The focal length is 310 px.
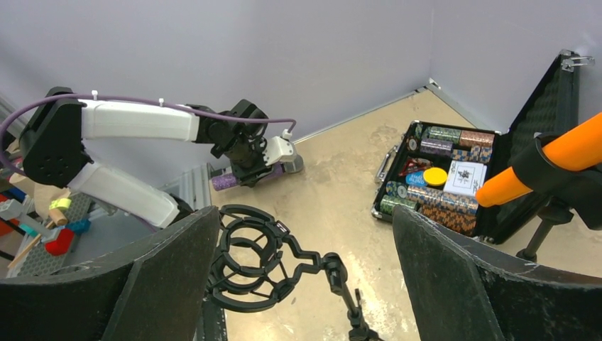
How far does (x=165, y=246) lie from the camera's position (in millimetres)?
94

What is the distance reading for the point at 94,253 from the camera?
2.621 ft

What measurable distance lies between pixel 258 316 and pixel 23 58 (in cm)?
70.7

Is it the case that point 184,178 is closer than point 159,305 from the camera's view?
No

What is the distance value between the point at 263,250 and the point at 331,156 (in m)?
0.580

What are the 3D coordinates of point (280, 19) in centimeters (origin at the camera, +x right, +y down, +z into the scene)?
(-6.2, -36.6, 72.4)

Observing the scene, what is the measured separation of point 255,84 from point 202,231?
0.741 m

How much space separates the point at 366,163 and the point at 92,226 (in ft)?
2.588

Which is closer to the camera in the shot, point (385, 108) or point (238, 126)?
point (238, 126)

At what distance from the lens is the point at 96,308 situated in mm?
66

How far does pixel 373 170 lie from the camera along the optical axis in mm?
766

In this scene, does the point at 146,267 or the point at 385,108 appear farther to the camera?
the point at 385,108

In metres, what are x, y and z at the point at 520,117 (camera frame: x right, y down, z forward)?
(0.448, -0.119, 0.639)

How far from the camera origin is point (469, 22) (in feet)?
2.351

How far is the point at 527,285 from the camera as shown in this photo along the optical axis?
0.062 m

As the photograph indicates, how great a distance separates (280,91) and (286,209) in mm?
326

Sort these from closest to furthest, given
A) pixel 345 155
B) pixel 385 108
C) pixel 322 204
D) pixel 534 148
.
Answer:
1. pixel 534 148
2. pixel 322 204
3. pixel 345 155
4. pixel 385 108

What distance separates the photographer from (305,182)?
0.794 metres

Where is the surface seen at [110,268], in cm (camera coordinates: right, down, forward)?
(-4.7, 2.2, 7.3)

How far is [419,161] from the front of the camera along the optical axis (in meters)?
0.718

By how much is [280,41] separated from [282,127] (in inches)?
9.84

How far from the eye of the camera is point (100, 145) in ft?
2.612

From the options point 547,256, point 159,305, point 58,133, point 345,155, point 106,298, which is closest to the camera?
point 106,298
